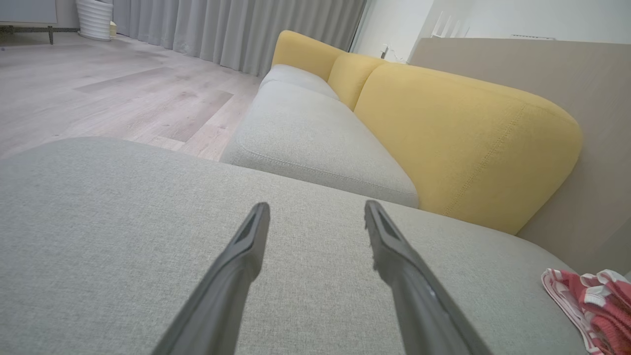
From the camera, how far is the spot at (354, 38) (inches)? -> 128.0 inches
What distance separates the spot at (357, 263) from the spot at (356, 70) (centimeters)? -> 176.0 centimeters
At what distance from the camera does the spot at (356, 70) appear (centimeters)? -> 174.7 centimeters
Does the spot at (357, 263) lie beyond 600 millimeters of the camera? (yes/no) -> no
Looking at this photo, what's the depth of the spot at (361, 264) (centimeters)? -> 28.9 centimeters
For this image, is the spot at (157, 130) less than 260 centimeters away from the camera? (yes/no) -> yes
